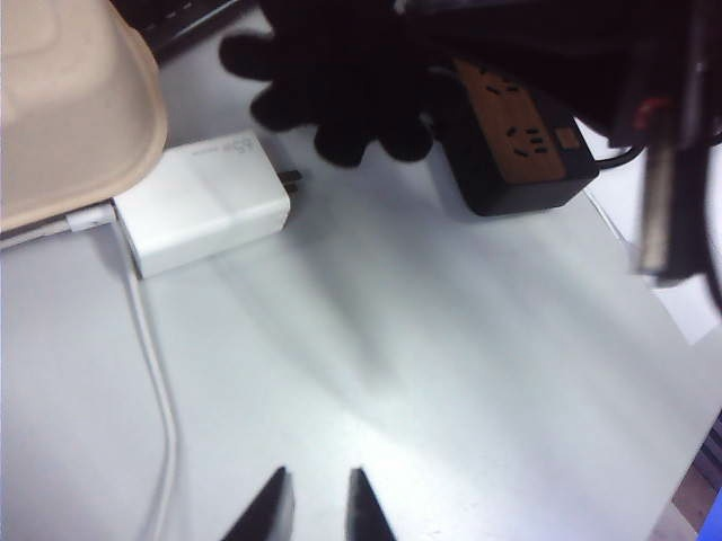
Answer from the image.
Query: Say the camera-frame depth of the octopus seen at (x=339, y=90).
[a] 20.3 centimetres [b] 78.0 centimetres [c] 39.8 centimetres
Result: a
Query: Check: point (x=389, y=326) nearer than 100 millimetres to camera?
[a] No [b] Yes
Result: a
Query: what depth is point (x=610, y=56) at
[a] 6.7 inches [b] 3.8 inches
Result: a
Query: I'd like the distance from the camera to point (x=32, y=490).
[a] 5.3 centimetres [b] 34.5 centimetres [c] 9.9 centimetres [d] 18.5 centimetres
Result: d
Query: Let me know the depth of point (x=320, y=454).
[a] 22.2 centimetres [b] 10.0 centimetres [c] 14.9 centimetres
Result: a
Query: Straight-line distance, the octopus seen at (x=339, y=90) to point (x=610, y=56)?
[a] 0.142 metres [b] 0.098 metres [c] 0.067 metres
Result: b
